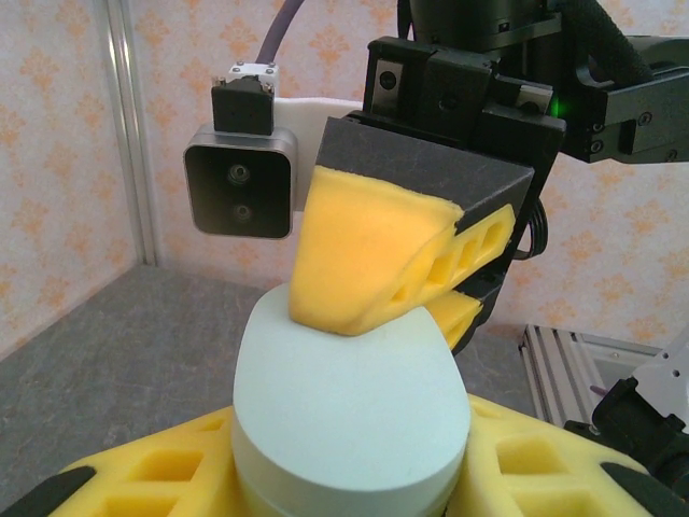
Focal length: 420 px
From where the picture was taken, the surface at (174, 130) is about 72.2 centimetres away.
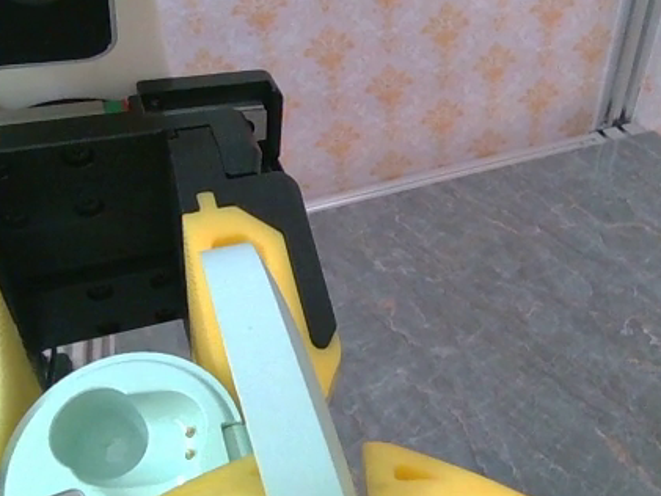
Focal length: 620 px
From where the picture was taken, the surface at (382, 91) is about 75.9 centimetres away.
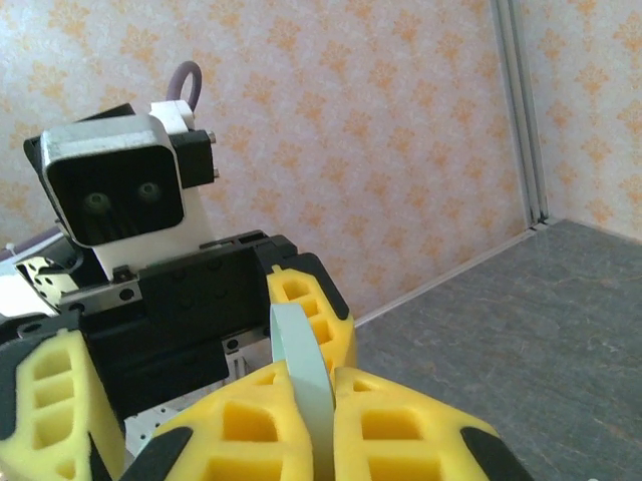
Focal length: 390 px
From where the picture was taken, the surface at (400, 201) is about 80.4 centimetres away.
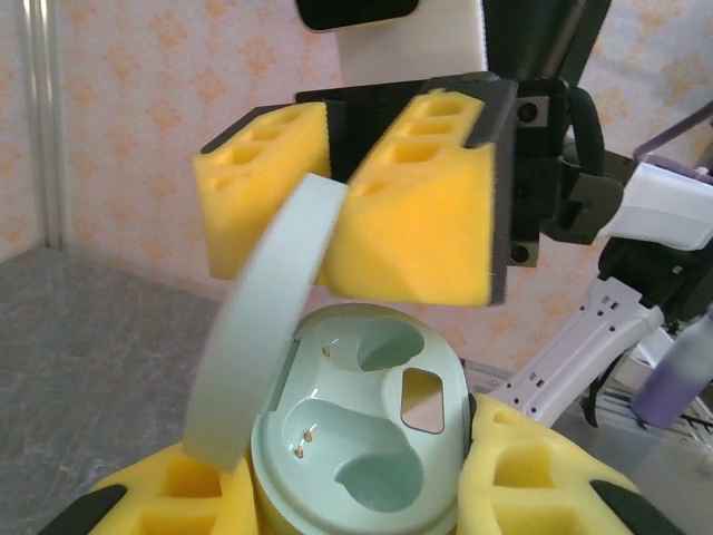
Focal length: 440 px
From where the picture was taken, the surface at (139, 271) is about 83.8 centimetres away.
